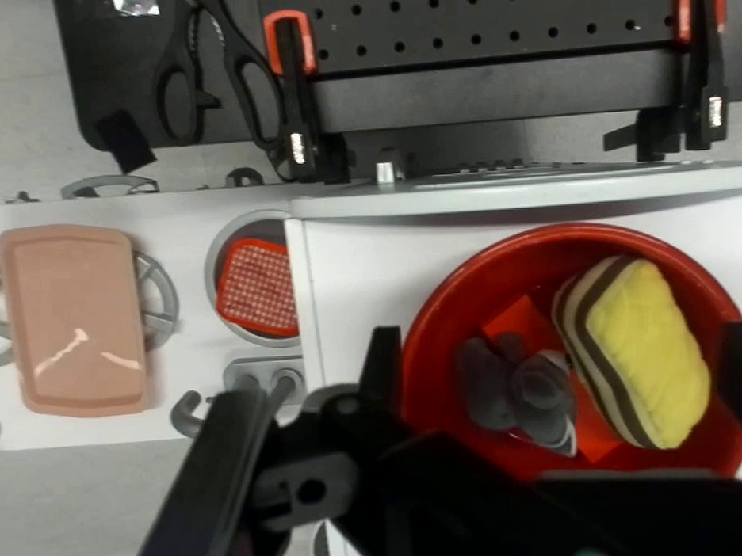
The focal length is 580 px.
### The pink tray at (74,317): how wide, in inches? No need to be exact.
6 in

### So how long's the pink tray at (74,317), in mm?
227 mm

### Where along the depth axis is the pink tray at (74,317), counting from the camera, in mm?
669 mm

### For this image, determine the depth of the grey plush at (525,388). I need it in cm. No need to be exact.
25 cm

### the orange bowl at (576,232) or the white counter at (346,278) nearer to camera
the orange bowl

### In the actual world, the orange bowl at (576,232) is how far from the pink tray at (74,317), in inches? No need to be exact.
26 in

